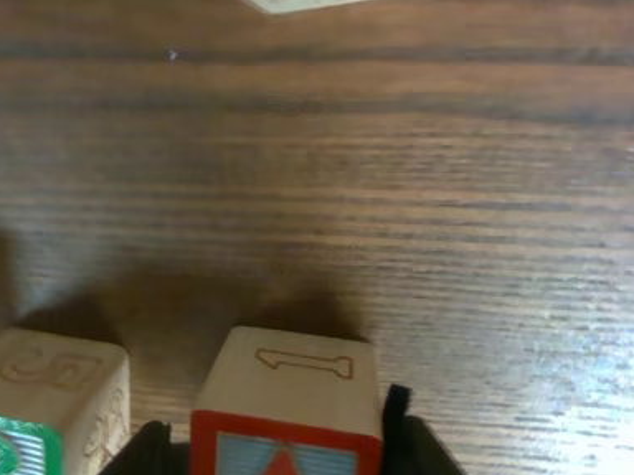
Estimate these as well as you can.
- Estimate the camera's range to the point at (269, 385). Roughly is fine.
- Estimated at 4 in.
- How far back from the lens is the point at (248, 322)? Roughly is fine.
- The point at (248, 322) sits about 4 in away.
- the point at (393, 10) vs the point at (132, 342), which is further away
- Farther: the point at (132, 342)
- Let me know the depth of the point at (185, 68). Roughly is fine.
- Approximately 4 in.
- i need the depth for the point at (349, 84)
Roughly is fine.
- I'd say 4 in.
- How far away from the viewer does the point at (339, 170) sit? Roughly is fine.
- Around 4 in.
